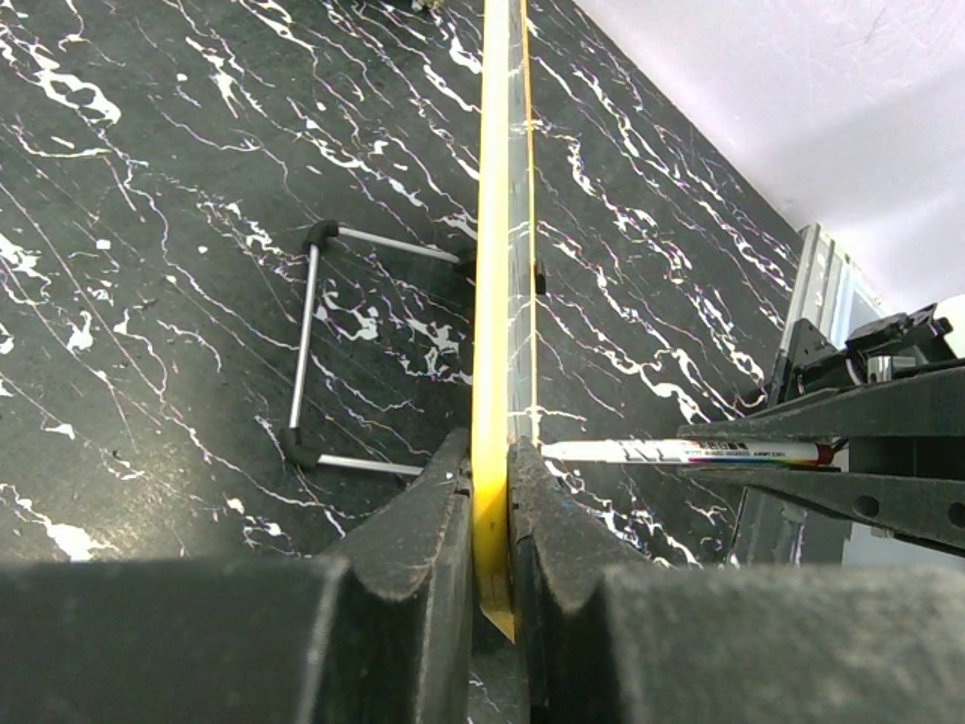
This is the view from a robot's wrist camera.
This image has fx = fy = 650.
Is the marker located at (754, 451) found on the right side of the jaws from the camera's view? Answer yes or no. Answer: yes
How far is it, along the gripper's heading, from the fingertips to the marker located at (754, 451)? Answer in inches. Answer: 3
